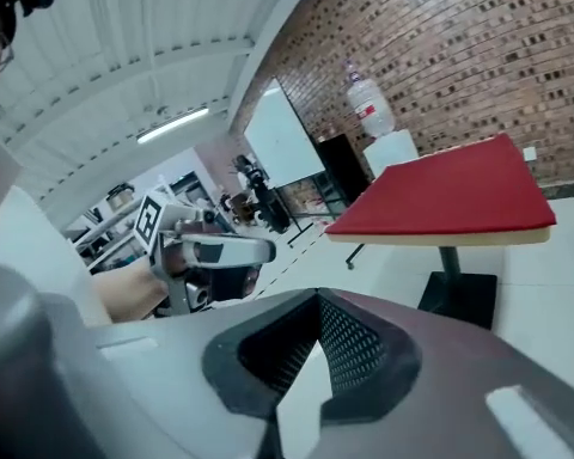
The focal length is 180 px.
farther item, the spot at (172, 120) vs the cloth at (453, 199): spot at (172, 120)
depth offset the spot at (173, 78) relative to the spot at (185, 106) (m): -0.9
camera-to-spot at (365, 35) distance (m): 0.8
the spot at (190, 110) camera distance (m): 2.9
